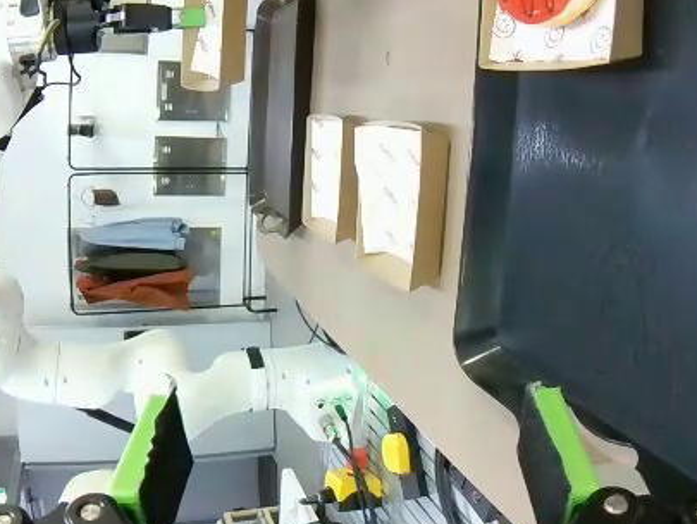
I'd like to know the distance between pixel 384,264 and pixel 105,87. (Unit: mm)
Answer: approx 4063 mm
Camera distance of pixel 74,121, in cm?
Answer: Somewhere near 402.4 cm.
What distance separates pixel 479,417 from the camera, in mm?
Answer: Pixel 479,417 sits about 484 mm away.
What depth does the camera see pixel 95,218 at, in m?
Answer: Estimated at 4.186 m.
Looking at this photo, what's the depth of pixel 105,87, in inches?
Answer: It's roughly 160.2 in from the lens.
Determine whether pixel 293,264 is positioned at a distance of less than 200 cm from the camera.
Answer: yes
